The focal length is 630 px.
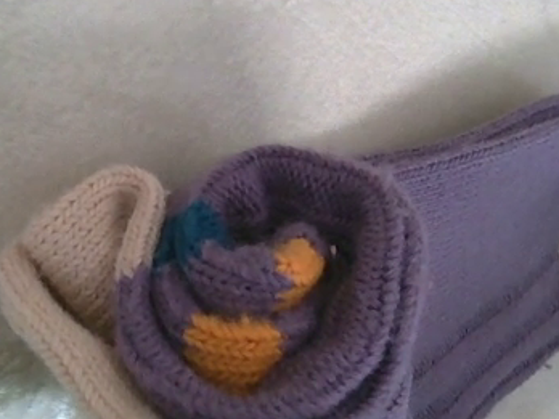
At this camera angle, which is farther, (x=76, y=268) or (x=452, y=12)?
(x=452, y=12)

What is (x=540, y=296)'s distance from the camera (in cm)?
17.0

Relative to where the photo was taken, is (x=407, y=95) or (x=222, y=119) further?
(x=407, y=95)

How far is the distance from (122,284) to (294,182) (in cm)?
2.8

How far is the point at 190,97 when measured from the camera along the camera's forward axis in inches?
3.79

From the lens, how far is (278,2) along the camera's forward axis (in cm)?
10.1

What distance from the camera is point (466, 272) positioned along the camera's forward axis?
0.142 m

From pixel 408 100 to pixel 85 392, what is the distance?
0.293ft

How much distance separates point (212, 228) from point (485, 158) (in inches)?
2.65

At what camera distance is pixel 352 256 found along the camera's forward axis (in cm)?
8.3

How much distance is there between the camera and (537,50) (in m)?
0.155

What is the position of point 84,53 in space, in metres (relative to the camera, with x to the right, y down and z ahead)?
(-0.027, -0.021, 0.083)

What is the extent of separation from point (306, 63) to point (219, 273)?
49 millimetres

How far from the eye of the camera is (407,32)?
123 millimetres

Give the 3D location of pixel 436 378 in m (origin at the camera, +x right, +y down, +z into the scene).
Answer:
(0.036, 0.039, 0.151)

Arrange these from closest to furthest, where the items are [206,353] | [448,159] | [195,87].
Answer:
1. [206,353]
2. [195,87]
3. [448,159]

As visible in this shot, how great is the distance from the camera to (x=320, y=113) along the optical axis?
0.115m

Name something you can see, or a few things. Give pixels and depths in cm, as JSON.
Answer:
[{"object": "socks", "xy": [267, 323], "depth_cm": 7.4}]
